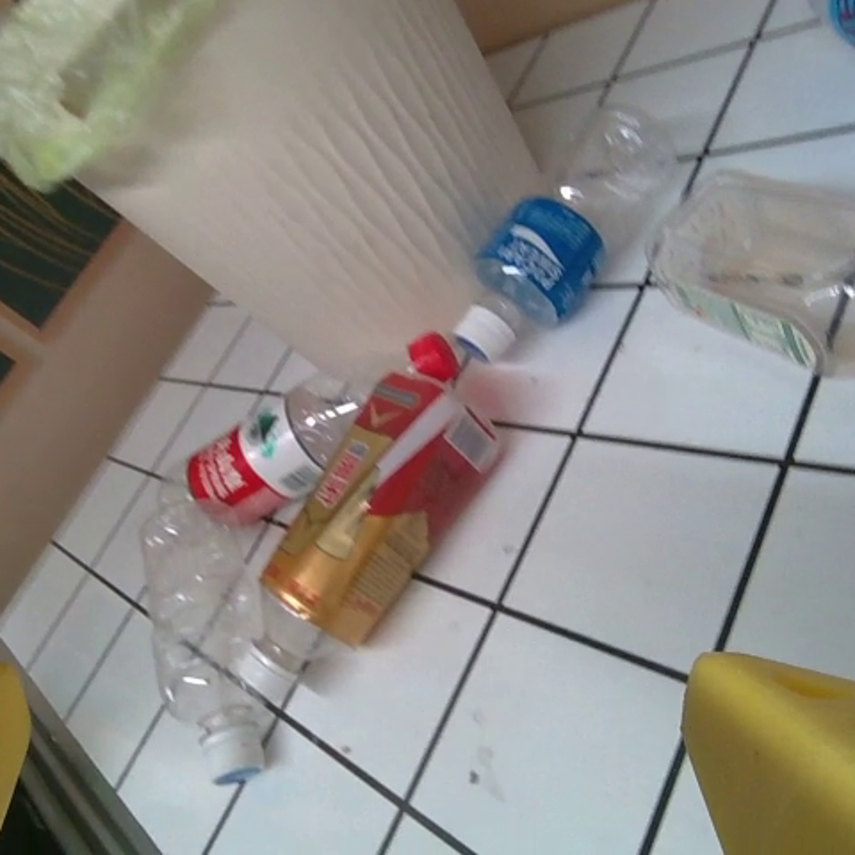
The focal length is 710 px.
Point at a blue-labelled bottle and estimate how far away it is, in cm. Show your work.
Location: (538, 266)
Endpoints: (473, 352), (655, 119)
Apparent size = sqrt((655 - 473)^2 + (352 - 119)^2) = 296 px
True size ≈ 16.7 cm
Depth = focal length * true size / apparent size = 710 * 16.7 / 296 = 40.1 cm
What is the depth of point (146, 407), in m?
0.74
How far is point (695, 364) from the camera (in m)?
0.35
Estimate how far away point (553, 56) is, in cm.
59.6
